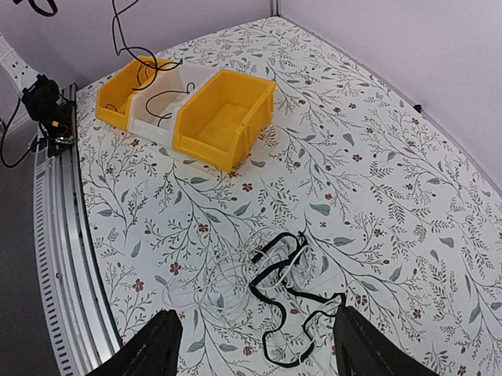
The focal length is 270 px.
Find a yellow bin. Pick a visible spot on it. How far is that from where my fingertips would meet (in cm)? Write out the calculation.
Where the fingertips would meet: at (255, 322), depth ≈ 9.3 cm
Yellow bin: at (222, 119), depth ≈ 51.1 cm
Ahead = object depth - fingertip depth = 51.1 - 9.3 = 41.8 cm
Right of the fingertips ≈ -6.0 cm
Down from the fingertips ≈ -18.3 cm
Total distance = √(ahead² + right² + down²) = √(41.8² + (-6.0)² + (-18.3)²) = 46.0 cm
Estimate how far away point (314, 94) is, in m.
0.545
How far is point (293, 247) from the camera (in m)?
0.370
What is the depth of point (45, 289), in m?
0.340
